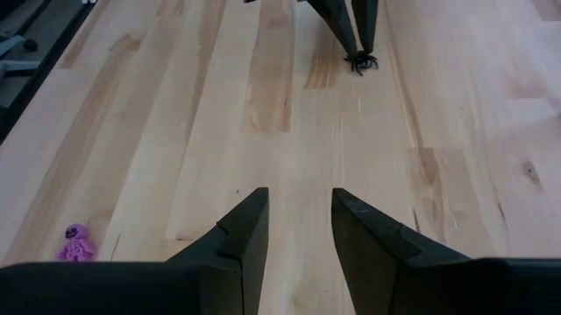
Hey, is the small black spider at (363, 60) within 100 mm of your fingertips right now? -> No
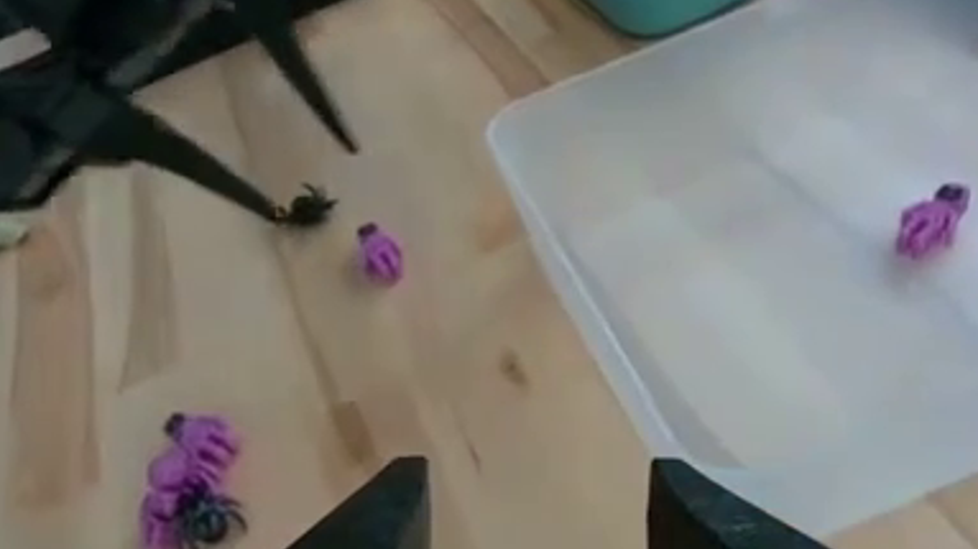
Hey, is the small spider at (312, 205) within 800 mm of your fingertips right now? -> Yes
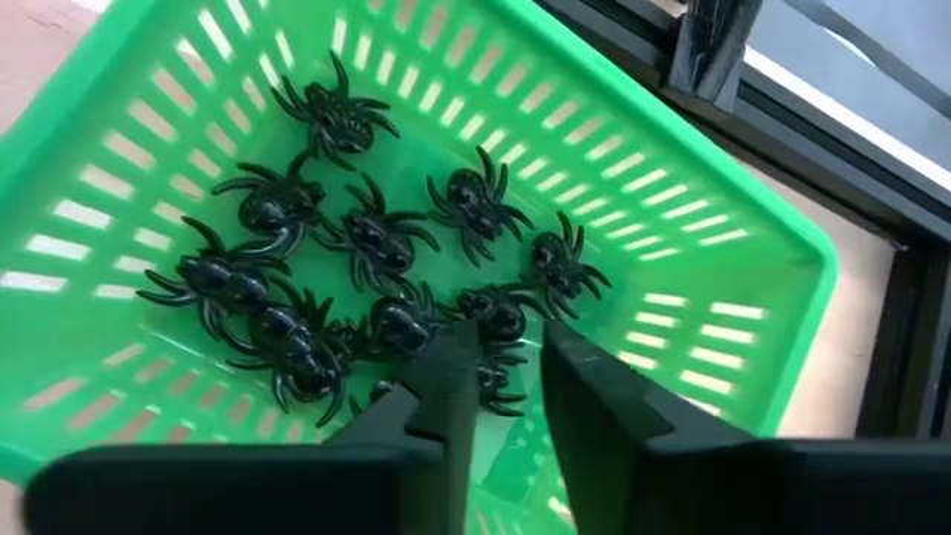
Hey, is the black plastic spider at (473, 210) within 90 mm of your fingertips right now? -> Yes
